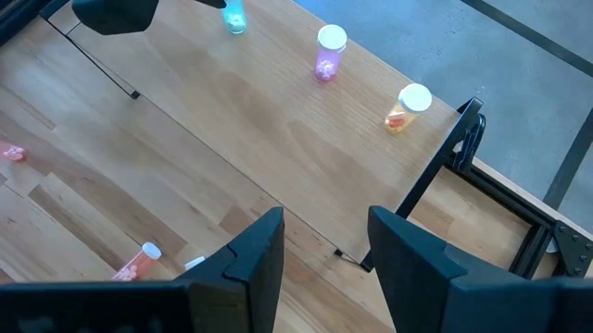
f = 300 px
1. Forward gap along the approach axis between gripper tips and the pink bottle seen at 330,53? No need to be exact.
20 cm from the fingertips.
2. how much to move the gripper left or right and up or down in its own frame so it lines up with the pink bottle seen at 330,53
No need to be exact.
Shift 1 cm to the right and 6 cm up.
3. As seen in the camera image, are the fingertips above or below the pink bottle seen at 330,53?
The fingertips appear below the pink bottle seen at 330,53 in the camera image.
